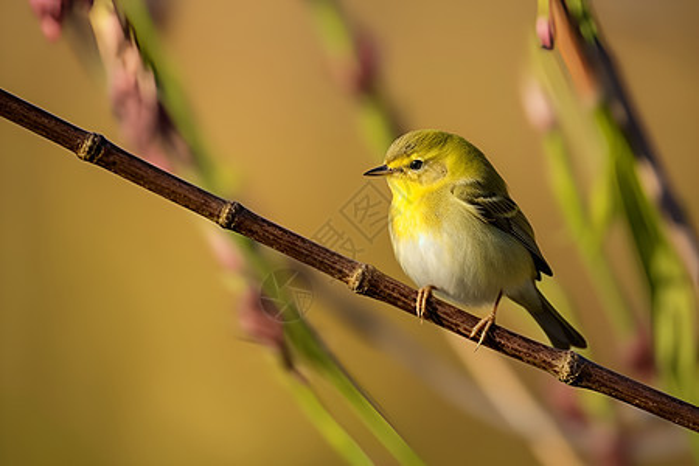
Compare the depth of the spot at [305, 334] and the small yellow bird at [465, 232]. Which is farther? the small yellow bird at [465, 232]
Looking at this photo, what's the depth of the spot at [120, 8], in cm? 35.9 cm
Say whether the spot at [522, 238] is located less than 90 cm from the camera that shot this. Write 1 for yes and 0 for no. 1
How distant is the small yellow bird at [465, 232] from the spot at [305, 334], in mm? 105 mm
